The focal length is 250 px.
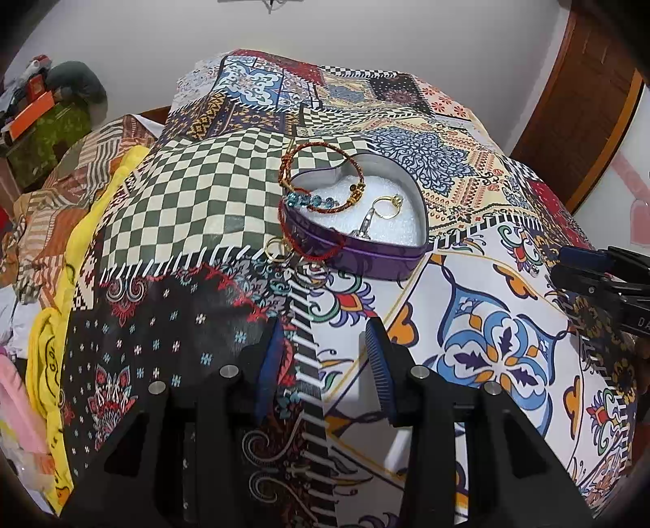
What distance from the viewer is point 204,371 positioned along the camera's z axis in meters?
0.11

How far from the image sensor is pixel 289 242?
0.17m

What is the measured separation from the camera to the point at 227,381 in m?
0.07

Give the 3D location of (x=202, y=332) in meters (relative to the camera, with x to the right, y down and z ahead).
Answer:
(-0.067, 0.038, 0.120)

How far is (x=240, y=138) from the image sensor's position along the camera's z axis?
0.730ft

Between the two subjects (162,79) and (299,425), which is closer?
(299,425)

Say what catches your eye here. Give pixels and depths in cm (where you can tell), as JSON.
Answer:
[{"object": "purple heart-shaped tin", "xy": [377, 264], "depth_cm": 15.3}, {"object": "patchwork bedcover", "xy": [488, 349], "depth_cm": 10.6}, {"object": "red-and-gold bangle", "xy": [321, 162]}, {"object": "yellow cloth", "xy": [81, 243]}, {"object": "gold ring", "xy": [389, 205]}, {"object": "wooden door", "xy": [590, 102]}]

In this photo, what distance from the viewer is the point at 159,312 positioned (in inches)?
5.27

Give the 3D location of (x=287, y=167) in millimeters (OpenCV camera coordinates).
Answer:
(-26, -64, 161)

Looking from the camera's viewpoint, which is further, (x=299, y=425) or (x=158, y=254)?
(x=158, y=254)

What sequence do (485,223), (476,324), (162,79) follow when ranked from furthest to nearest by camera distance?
(162,79)
(485,223)
(476,324)

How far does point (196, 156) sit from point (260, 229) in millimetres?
110

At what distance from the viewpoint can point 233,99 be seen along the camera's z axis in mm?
319

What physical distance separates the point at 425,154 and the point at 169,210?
256 millimetres

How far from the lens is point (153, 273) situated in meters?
0.15

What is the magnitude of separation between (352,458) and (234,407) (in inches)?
2.55

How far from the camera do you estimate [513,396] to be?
0.08m

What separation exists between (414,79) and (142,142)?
0.86m
